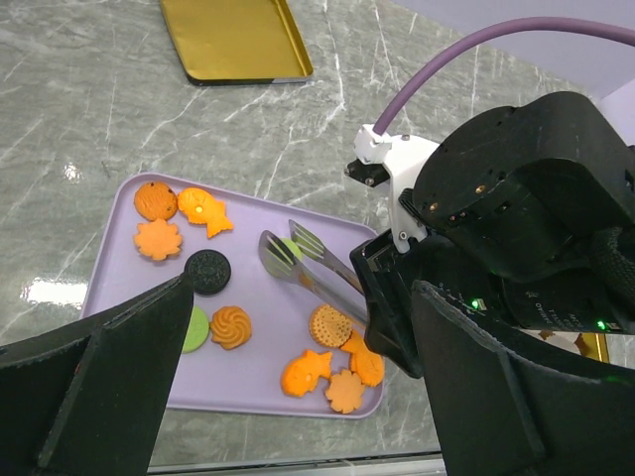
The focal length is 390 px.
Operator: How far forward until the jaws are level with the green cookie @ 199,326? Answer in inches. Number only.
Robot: 3.5
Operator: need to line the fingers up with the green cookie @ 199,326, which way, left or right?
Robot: left
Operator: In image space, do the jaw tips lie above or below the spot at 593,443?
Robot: above
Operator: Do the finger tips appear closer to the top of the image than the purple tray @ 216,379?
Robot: yes
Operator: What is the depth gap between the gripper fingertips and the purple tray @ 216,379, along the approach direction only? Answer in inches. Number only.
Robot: 2.0
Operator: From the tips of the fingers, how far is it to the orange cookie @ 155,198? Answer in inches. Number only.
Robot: 11.6
